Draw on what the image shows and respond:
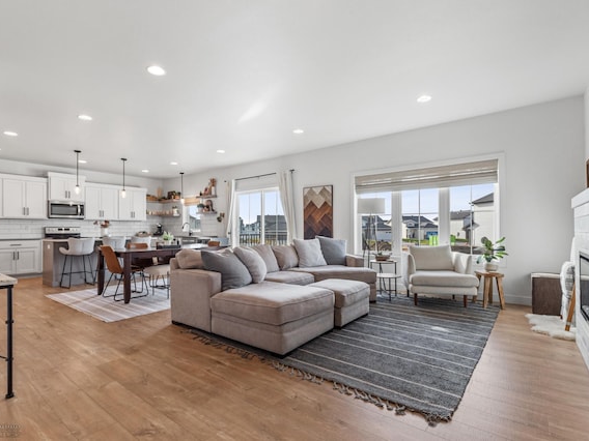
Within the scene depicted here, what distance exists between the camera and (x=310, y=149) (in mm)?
6398

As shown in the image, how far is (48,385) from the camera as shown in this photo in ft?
6.94

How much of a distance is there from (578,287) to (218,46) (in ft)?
12.3

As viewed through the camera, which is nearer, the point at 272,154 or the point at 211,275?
the point at 211,275

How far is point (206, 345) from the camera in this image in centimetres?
287

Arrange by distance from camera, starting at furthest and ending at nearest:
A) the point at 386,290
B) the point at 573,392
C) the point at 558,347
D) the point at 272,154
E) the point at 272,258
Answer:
the point at 272,154
the point at 386,290
the point at 272,258
the point at 558,347
the point at 573,392

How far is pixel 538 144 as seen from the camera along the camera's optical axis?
13.7 ft

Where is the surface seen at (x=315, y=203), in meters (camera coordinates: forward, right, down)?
(6.34, 0.42, -0.34)

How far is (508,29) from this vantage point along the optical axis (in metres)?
2.56

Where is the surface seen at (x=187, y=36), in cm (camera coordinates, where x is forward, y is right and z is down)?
(257, -87, -148)

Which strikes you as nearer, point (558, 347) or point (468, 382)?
point (468, 382)

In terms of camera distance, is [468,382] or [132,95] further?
[132,95]

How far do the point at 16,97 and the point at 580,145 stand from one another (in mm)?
6783

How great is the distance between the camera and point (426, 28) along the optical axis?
2.51 meters

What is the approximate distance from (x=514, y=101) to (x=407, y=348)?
135 inches

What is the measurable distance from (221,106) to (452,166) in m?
3.43

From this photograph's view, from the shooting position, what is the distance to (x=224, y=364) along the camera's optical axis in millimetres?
2456

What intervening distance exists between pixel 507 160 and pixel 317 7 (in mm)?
3517

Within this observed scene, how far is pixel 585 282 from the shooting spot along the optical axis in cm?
255

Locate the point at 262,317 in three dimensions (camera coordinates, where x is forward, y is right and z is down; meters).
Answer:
(2.63, -0.26, 0.80)

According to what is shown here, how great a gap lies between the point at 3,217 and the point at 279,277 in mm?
6431

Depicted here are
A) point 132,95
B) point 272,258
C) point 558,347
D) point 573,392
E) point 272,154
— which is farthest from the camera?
point 272,154

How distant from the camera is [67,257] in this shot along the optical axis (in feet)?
19.8
